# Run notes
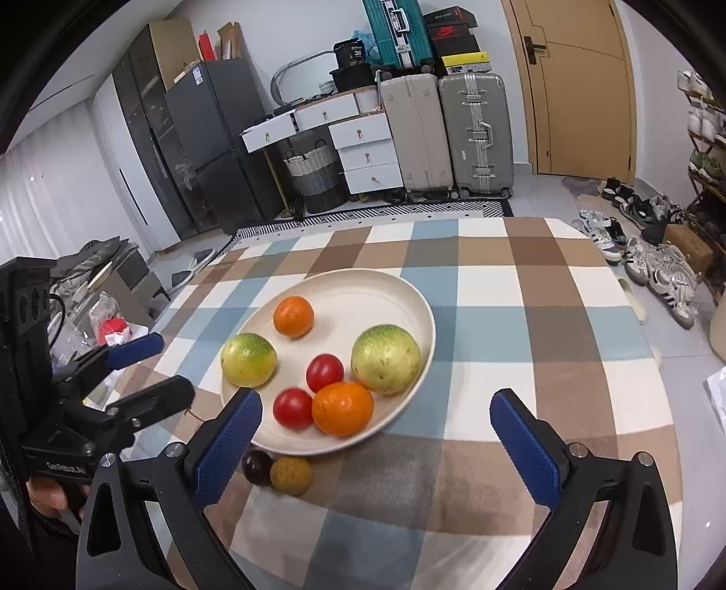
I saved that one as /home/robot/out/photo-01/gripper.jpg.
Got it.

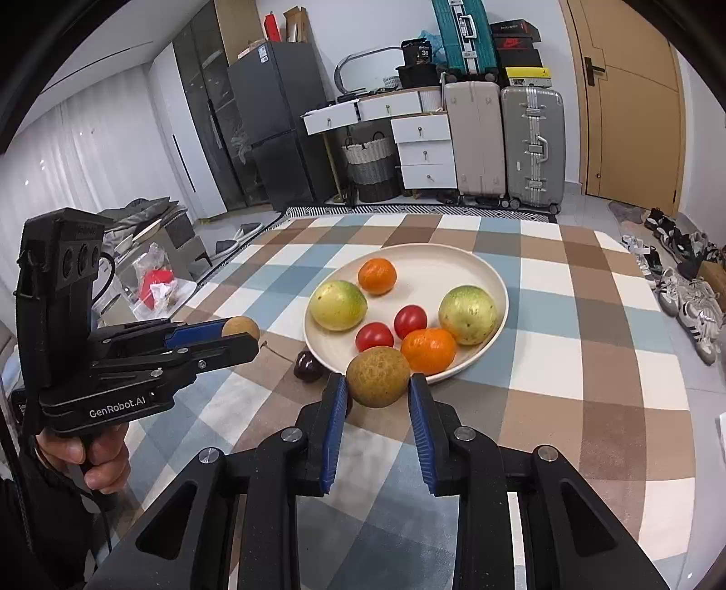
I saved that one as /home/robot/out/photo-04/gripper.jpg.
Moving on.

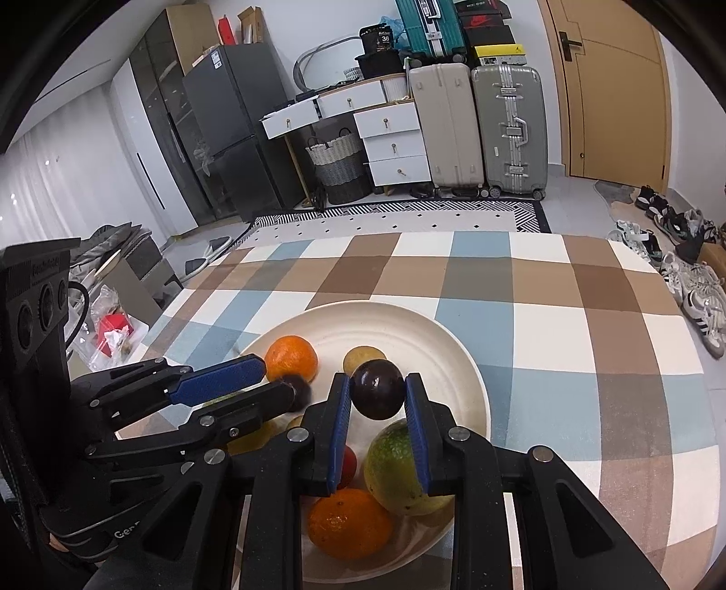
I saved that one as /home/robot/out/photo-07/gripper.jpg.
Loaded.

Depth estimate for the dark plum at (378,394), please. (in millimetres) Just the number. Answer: 116
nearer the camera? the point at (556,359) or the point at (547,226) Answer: point at (556,359)
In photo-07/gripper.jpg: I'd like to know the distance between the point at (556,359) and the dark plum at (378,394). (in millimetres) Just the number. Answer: 155
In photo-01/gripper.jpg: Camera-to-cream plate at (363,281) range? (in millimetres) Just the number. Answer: 321
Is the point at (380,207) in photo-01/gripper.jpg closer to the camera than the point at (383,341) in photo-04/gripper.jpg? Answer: No.
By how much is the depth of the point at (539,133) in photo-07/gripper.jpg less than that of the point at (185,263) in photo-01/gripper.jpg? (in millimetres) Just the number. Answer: 1175
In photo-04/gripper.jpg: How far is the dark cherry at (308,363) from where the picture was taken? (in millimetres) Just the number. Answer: 259
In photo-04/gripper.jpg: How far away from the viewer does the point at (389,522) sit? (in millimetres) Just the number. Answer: 156
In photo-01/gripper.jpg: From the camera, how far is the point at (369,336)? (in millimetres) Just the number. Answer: 206
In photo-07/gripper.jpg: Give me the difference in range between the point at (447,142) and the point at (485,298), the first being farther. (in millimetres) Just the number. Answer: 1168
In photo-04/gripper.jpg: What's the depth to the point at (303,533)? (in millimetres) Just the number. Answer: 157
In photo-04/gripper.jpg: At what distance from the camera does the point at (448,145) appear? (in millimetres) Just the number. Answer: 1581
